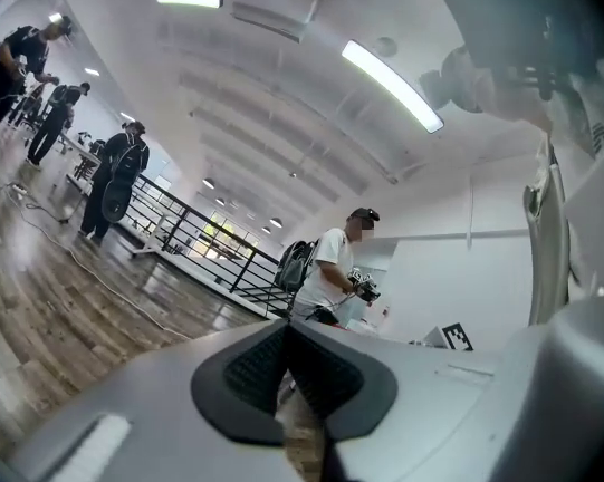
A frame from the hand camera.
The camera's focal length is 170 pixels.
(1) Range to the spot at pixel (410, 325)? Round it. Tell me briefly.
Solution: About 152 cm.
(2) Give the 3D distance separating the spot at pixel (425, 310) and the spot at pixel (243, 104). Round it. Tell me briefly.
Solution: I get 461 cm.
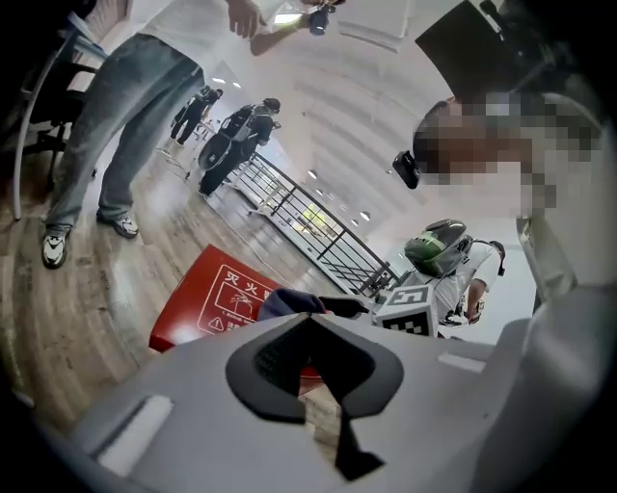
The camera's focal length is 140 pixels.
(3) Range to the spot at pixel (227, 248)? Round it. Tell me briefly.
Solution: About 123 cm.
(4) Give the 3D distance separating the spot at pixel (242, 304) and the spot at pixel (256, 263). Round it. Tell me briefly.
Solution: I get 131 cm.
